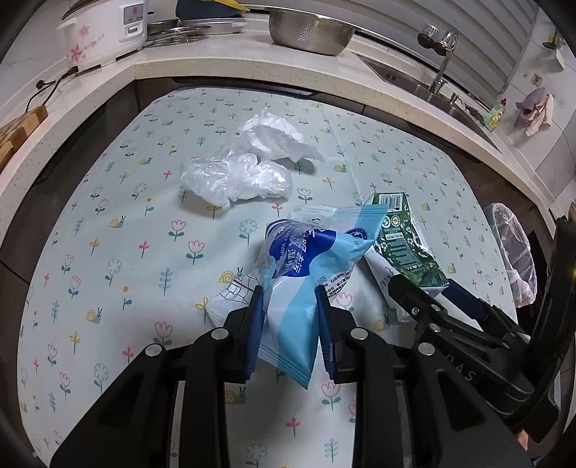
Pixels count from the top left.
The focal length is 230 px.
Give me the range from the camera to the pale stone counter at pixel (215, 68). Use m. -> 0.320 m.
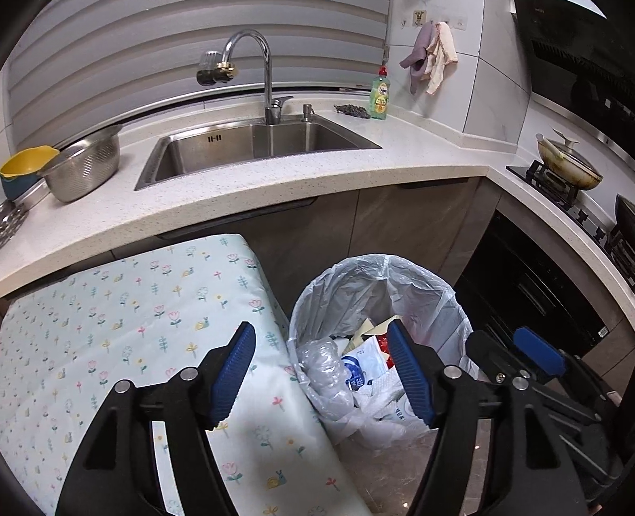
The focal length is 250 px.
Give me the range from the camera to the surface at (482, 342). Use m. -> 0.115 m.
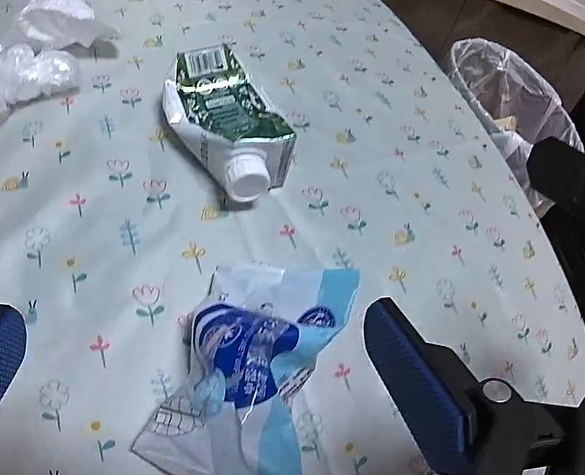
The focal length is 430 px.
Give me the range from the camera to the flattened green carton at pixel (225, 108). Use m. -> 0.295 m.
